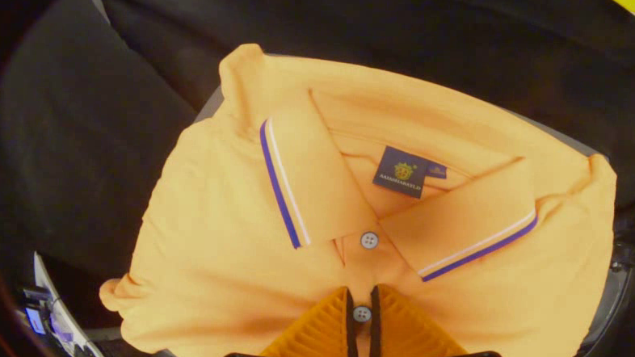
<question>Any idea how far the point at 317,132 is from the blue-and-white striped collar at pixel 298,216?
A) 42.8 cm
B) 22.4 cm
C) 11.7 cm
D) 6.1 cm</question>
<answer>D)</answer>
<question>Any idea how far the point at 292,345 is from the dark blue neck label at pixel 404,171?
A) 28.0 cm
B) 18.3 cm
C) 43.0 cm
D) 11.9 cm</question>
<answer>D)</answer>
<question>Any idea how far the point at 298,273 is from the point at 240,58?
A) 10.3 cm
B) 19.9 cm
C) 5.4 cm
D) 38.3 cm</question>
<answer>B)</answer>
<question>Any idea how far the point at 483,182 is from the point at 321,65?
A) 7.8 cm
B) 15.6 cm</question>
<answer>B)</answer>
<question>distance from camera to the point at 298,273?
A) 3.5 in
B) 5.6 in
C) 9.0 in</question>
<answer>B)</answer>
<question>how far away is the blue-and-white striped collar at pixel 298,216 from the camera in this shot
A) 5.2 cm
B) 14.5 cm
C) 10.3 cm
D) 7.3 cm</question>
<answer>B)</answer>
